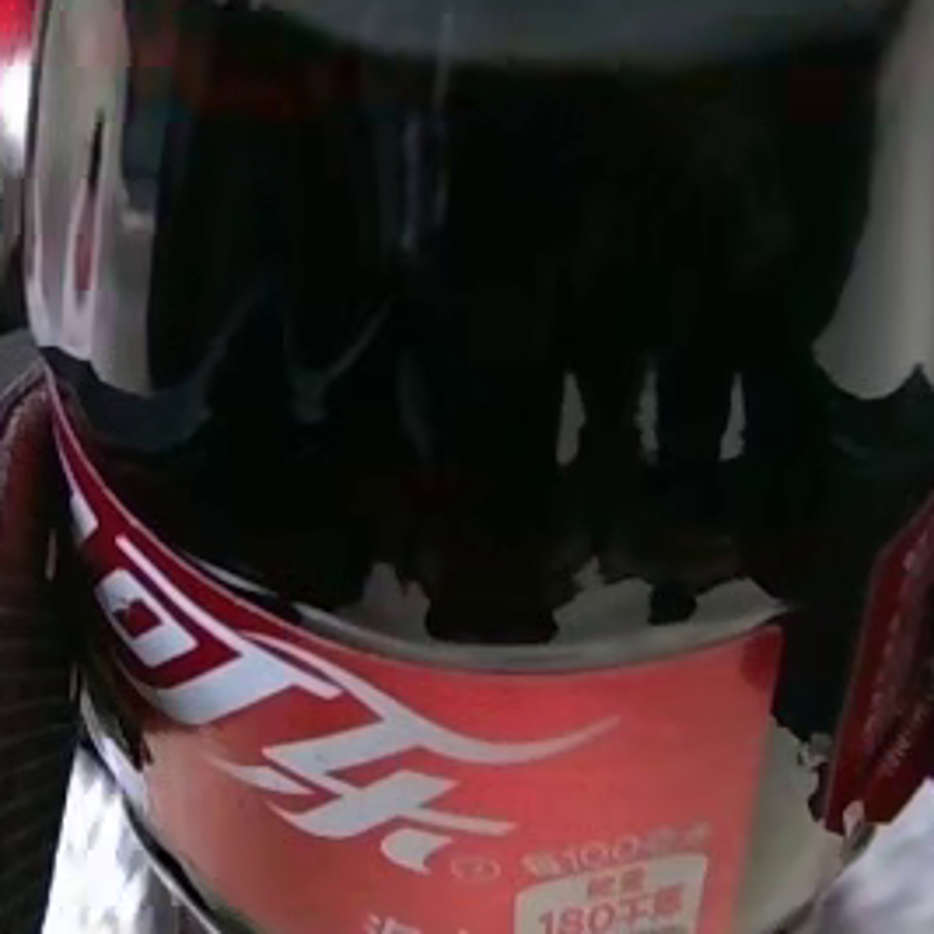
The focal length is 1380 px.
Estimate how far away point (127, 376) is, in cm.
6.6
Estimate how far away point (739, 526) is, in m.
0.060
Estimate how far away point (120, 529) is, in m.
0.069
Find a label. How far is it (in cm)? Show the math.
Location: (442, 834)
Opposite edges: (113, 672), (747, 862)
Apparent size = √((747 − 113)² + (862 − 672)²) = 662 px
True size ≈ 3.5 cm
Depth = focal length × true size ÷ apparent size = 1380 × 3.5 ÷ 662 = 7.3 cm
